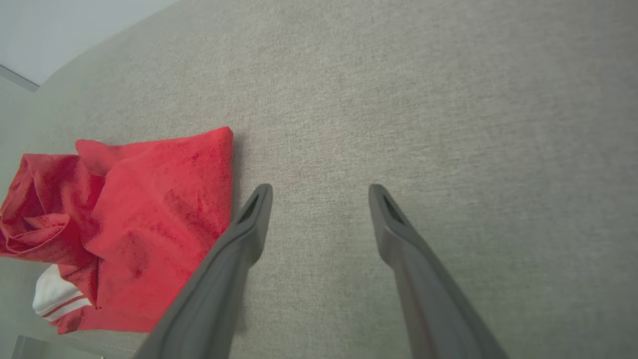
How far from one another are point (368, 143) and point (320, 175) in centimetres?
4.0

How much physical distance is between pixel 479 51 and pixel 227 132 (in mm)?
188

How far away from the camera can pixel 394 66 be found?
17.8 centimetres

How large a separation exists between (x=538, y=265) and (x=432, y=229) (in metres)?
0.05

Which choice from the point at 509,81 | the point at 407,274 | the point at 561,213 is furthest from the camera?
the point at 509,81

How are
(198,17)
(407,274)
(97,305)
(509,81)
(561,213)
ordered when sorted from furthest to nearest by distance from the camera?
(198,17) → (97,305) → (509,81) → (561,213) → (407,274)

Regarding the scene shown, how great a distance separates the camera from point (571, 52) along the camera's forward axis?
0.14m

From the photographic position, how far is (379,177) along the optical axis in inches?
6.18

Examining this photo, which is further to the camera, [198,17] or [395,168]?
[198,17]

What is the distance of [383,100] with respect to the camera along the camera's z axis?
0.563ft

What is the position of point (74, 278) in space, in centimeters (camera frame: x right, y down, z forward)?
(-19.6, 8.1, 18.6)

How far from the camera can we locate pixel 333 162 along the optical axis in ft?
0.56

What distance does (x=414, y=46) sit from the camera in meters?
0.18

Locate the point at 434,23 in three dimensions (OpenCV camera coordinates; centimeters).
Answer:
(8.8, -11.7, 18.2)

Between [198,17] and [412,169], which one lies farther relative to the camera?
[198,17]

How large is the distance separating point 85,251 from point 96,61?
37.7 cm

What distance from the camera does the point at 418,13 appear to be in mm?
190

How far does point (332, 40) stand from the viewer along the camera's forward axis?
0.21 meters

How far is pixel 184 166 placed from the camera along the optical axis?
173 mm

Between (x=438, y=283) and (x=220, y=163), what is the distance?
158 millimetres

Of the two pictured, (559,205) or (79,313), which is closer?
(559,205)

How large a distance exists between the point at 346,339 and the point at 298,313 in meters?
0.03

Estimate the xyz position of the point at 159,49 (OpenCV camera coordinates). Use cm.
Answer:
(-20.8, -16.7, 31.3)
